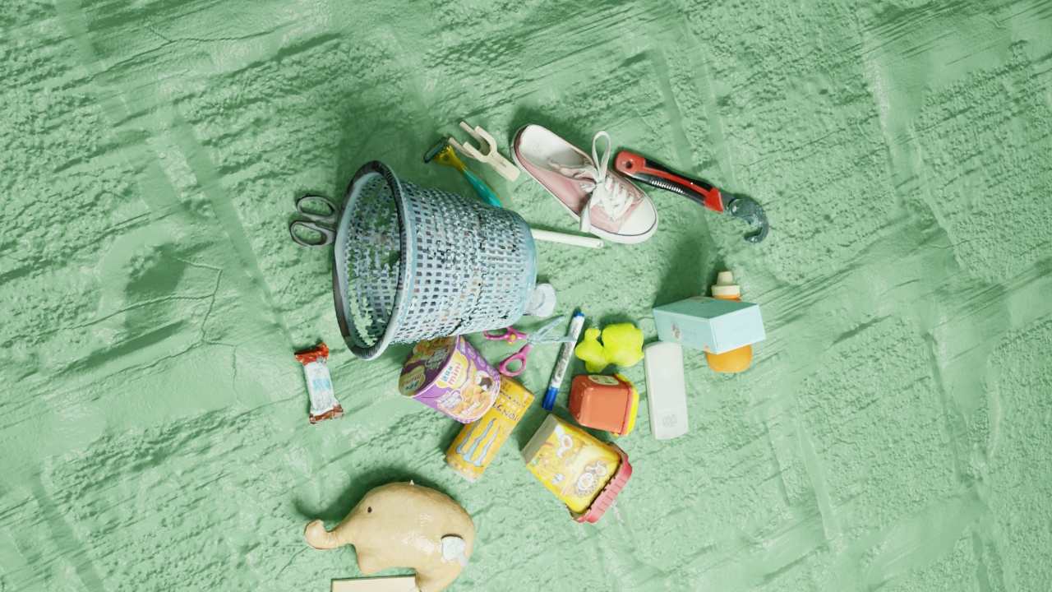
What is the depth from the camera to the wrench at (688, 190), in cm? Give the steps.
Edge pixels: (619, 151), (769, 230)
Real span across the line of sight ≈ 24.5 cm
Apparent span = √((769 - 619)² + (230 - 151)²) = 170 px
Focal length ≈ 750 px
Depth = focal length × real span / apparent span = 750 × 24.5 / 170 = 108.1 cm
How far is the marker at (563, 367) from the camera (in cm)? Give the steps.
Edge pixels: (581, 312), (545, 410)
Real span across the line of sight ≈ 14.8 cm
Apparent span = √((581 - 545)² + (410 - 312)²) = 104 px
Depth = focal length × real span / apparent span = 750 × 14.8 / 104 = 106.7 cm
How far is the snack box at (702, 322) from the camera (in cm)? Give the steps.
Edge pixels: (653, 318), (765, 331)
Real span across the line of sight ≈ 15.5 cm
Apparent span = √((765 - 653)² + (331 - 318)²) = 113 px
Depth = focal length × real span / apparent span = 750 × 15.5 / 113 = 102.9 cm
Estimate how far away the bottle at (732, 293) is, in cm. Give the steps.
Edge pixels: (729, 270), (729, 372)
Real span across the line of sight ≈ 15.1 cm
Apparent span = 372 - 270 = 102 px
Depth = focal length × real span / apparent span = 750 × 15.1 / 102 = 111.0 cm
